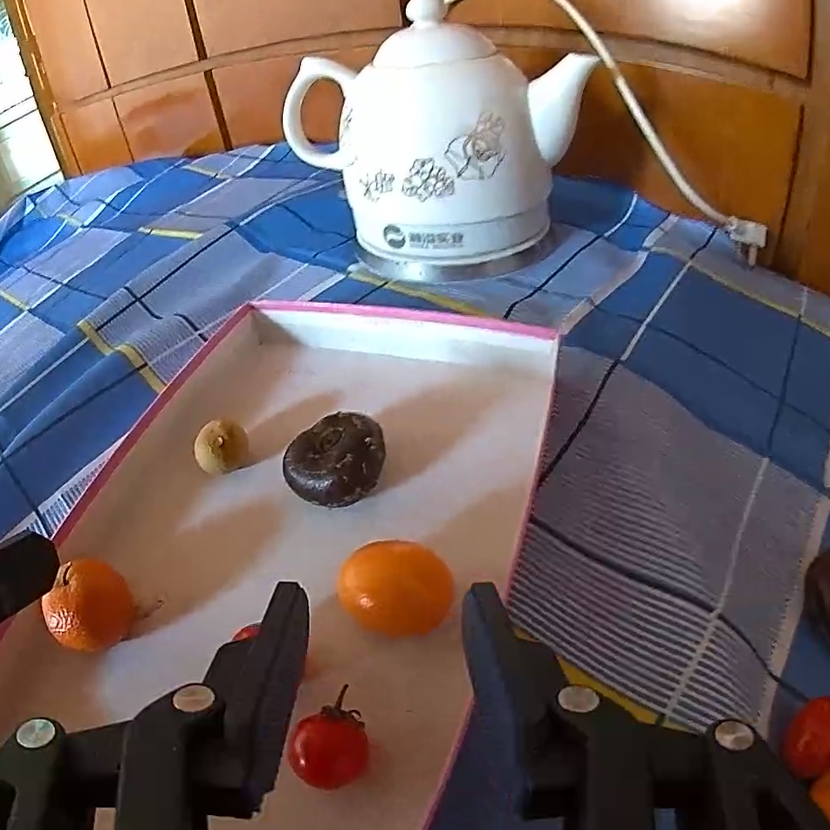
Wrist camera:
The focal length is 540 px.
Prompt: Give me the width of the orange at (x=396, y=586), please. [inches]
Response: 1.6 inches

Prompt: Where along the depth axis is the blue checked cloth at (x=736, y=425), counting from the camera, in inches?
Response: 9.3 inches

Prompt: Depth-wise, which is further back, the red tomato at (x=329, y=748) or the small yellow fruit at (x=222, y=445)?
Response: the small yellow fruit

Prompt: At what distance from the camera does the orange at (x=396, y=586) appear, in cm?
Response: 17.4 centimetres

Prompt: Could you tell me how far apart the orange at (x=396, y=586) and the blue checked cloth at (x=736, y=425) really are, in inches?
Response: 7.8 inches

